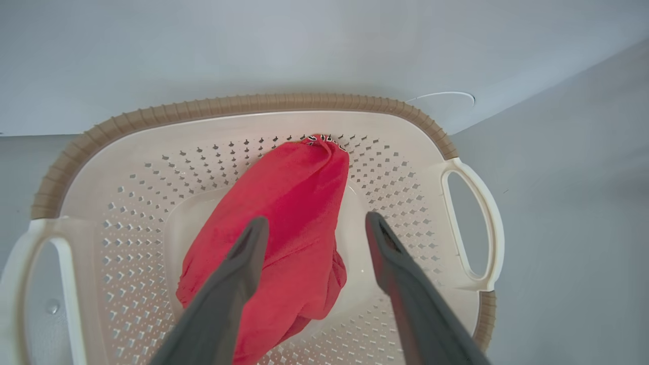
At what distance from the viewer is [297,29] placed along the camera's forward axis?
0.126 meters

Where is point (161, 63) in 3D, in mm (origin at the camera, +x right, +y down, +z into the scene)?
(-89, -63, 136)

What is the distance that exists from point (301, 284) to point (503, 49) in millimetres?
222

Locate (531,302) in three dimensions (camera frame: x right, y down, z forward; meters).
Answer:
(0.327, 0.196, 0.373)

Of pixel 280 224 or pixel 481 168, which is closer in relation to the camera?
pixel 280 224

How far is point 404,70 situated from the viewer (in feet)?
0.594

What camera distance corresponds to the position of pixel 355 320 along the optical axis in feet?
0.860

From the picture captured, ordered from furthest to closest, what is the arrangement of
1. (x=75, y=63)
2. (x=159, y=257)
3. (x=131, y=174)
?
(x=159, y=257), (x=131, y=174), (x=75, y=63)

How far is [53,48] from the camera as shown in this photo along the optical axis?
0.363ft

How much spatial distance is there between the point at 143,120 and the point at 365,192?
0.227 metres

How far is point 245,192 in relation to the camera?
0.201m

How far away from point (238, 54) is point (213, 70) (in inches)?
0.85

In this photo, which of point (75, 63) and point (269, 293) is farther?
point (269, 293)

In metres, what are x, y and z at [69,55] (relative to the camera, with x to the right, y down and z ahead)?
(-0.125, -0.061, 0.116)

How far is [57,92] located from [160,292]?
0.181m

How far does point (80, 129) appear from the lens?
195mm

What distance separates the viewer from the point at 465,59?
0.175 metres

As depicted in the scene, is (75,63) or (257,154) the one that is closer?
(75,63)

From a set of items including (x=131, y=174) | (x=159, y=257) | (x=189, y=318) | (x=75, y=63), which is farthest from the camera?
(x=159, y=257)

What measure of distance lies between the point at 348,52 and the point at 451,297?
0.207m

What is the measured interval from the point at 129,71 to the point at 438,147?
216mm

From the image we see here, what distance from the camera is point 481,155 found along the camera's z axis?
397mm

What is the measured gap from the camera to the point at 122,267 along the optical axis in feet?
0.615
